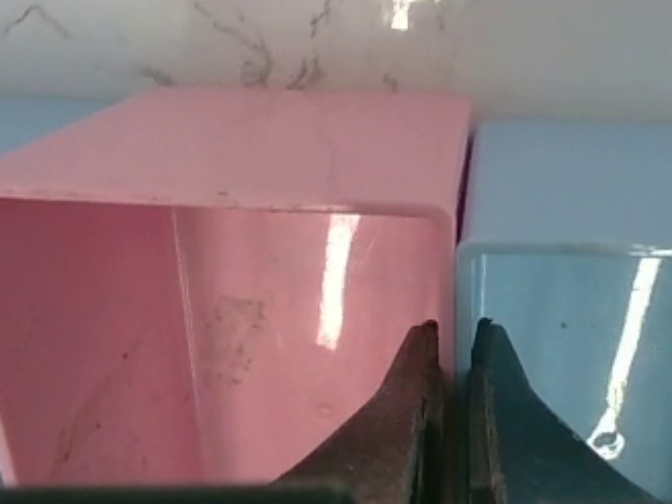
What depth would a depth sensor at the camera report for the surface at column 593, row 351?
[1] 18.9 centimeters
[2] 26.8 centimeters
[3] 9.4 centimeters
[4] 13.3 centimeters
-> [1]
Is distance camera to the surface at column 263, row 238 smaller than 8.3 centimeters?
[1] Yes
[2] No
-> [2]
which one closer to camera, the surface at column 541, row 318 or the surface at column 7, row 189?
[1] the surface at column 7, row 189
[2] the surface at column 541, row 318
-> [1]
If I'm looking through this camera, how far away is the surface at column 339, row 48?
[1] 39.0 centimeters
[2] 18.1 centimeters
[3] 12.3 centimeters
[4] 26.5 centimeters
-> [2]
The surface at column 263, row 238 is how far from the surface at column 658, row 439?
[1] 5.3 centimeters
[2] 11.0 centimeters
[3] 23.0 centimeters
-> [2]
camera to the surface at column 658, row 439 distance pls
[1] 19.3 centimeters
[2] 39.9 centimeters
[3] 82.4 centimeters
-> [1]
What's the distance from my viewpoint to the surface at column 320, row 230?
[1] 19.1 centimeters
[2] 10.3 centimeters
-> [1]
